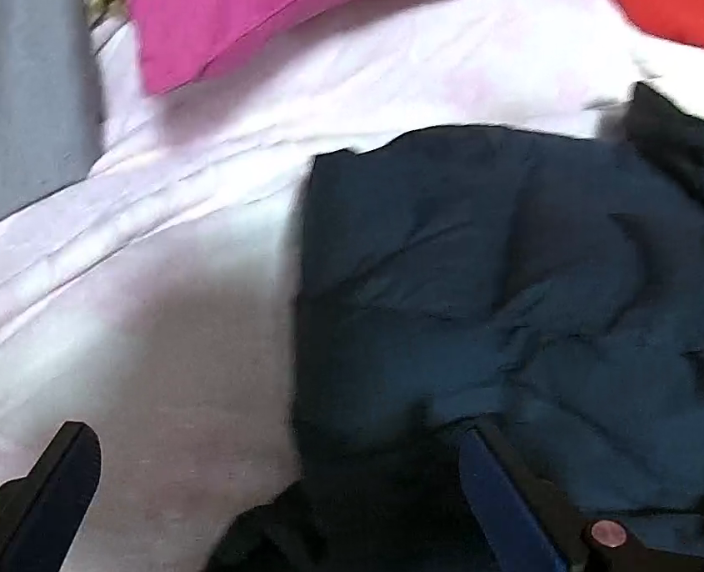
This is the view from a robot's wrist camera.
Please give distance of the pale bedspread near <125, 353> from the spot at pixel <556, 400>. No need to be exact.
17 cm

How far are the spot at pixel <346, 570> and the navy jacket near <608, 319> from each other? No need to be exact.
11 cm

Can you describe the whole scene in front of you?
A dark navy piece of fabric, which looks like a garment, lies wrinkled on a pale pinkish-white sheet. Behind it are a bright pink item, part of something red at the top right, and a grey surface at the left. The two dark tips of my gripper show at the bottom of the view.

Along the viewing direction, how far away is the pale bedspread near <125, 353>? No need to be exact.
20 cm

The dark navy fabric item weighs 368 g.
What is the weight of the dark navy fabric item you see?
368 g

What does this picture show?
It shows a crumpled dark navy cloth item on a pale pinkish sheet, seen from between my gripper's fingers.

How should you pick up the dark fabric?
Pinch a fold or edge and lift gently.

